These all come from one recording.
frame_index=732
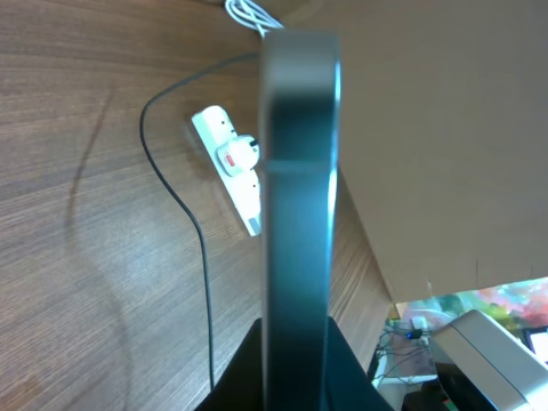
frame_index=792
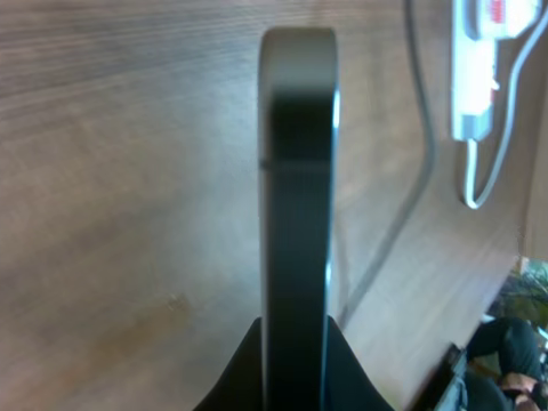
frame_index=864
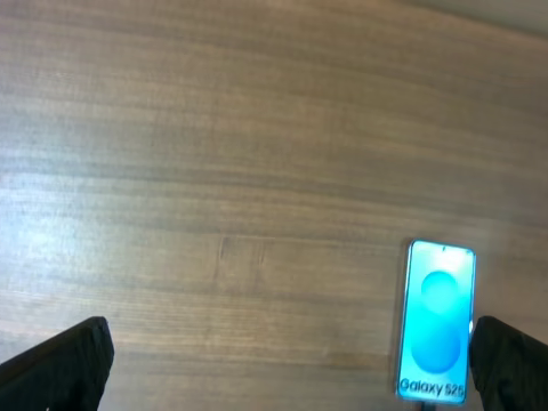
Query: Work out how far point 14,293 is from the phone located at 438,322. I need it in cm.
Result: About 37 cm
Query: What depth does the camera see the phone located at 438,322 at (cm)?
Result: About 34 cm
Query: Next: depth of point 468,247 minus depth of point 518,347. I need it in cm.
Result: About 29 cm
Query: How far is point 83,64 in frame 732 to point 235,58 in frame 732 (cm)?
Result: About 31 cm
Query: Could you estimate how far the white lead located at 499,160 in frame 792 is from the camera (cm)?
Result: About 52 cm
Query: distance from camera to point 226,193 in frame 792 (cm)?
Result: About 19 cm
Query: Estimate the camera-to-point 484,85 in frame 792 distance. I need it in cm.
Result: About 36 cm
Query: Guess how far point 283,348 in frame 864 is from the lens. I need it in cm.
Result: About 33 cm
